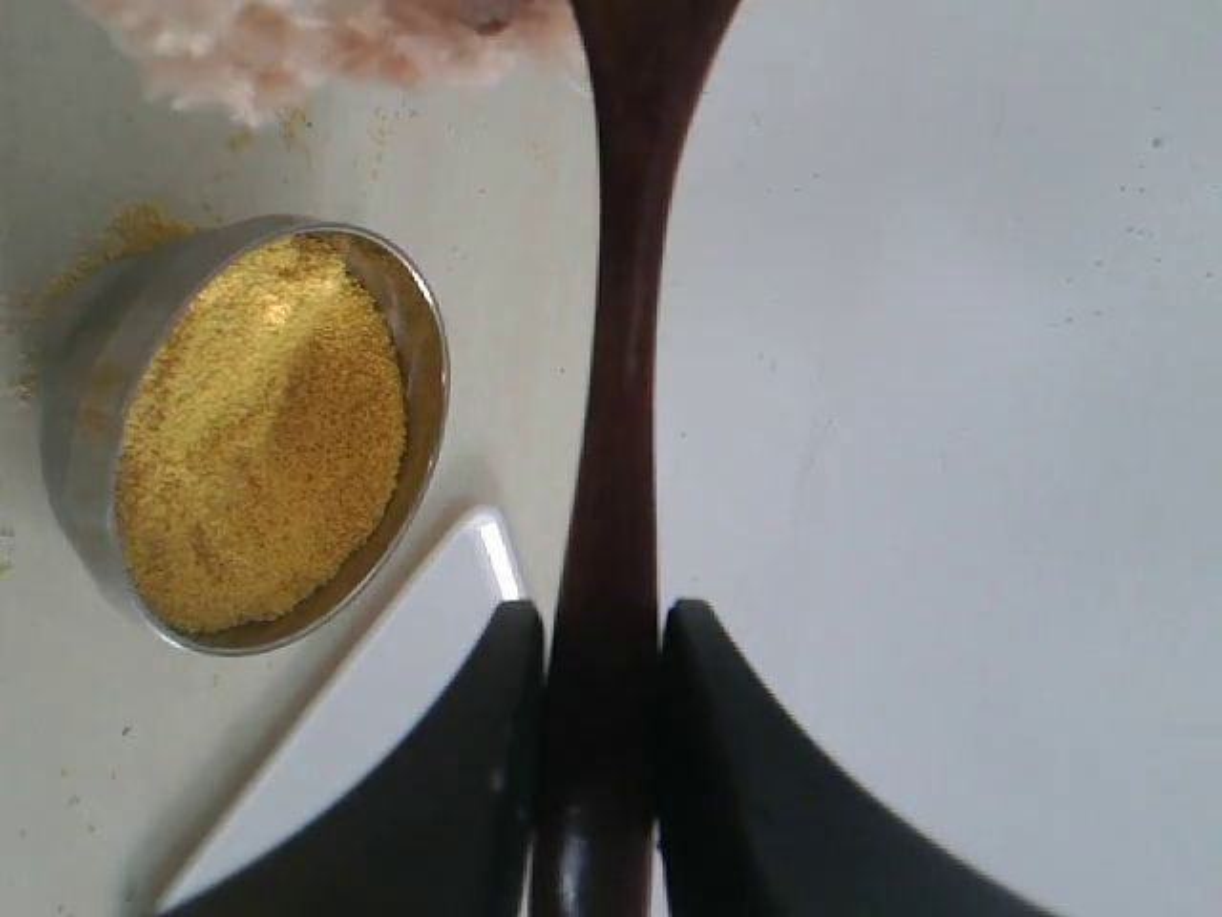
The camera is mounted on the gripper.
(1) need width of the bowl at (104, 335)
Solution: 13.4 cm
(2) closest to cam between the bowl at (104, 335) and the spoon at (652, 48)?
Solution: The spoon
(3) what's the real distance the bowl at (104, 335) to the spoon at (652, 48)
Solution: 20.5 cm
